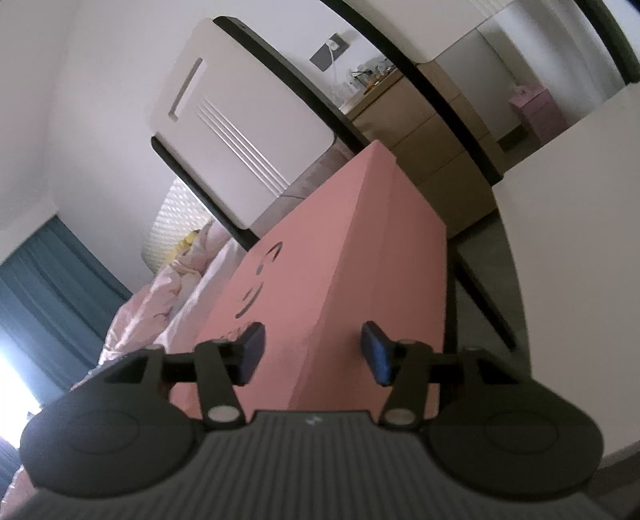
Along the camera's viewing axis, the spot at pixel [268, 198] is 53.6 centimetres out.
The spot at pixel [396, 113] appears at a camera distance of 76.5 centimetres.
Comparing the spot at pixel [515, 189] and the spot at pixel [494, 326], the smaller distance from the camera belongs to the spot at pixel [515, 189].
